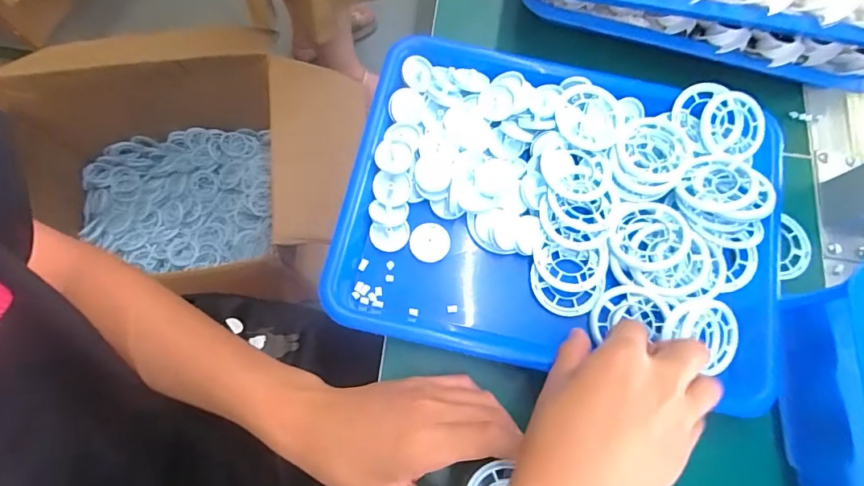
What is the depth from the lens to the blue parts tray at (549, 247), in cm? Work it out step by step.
Edge pixels: (347, 183), (779, 283)
Actual size across the view ≈ 35.2 cm
Apparent size = √((779 - 347)² + (283 - 183)²) = 443 px
Focal length ≈ 460 px
Depth = focal length × actual size / apparent size = 460 × 35.2 / 443 = 36.6 cm
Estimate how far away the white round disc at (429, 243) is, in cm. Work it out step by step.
Edge pixels: (408, 243), (450, 243)
Actual size across the view ≈ 3.3 cm
Apparent size = 450 - 408 = 42 px
Depth = focal length × actual size / apparent size = 460 × 3.3 / 42 = 36.1 cm
